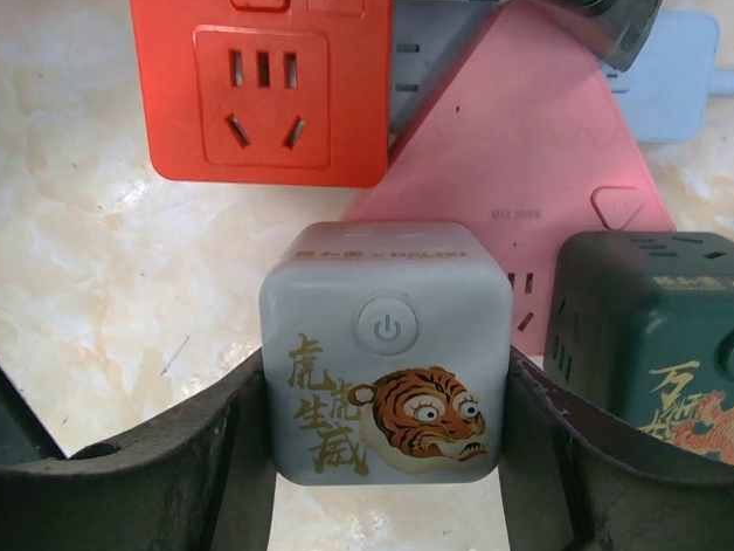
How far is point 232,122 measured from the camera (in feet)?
0.385

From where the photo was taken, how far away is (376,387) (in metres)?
0.111

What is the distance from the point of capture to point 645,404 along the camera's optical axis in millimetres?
115

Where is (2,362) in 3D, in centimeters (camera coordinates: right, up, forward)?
(-14.1, -3.4, 20.5)

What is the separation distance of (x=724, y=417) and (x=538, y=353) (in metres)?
0.060

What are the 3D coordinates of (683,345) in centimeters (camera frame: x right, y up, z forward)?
(7.2, -1.6, 10.9)

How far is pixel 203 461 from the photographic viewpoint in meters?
0.078

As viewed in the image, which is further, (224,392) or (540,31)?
(540,31)

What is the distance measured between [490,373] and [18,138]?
0.652 ft

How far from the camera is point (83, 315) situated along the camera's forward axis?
8.01 inches

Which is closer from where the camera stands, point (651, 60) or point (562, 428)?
point (562, 428)

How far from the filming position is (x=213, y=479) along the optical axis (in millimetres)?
82

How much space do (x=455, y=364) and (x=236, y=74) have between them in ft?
0.261

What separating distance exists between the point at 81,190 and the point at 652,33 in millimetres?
213

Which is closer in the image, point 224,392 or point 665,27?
point 224,392

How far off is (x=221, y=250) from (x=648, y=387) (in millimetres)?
154

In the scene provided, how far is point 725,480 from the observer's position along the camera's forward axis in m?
0.040

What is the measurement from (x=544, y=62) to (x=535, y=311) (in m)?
0.075

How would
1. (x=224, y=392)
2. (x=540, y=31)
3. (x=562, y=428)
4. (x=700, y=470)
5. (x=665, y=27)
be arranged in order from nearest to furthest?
(x=700, y=470), (x=562, y=428), (x=224, y=392), (x=540, y=31), (x=665, y=27)

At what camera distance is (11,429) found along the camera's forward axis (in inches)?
8.05

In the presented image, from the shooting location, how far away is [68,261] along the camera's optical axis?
203 millimetres

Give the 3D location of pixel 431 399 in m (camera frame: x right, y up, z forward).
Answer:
(0.014, -0.027, 0.111)

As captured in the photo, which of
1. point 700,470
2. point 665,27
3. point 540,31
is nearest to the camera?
point 700,470
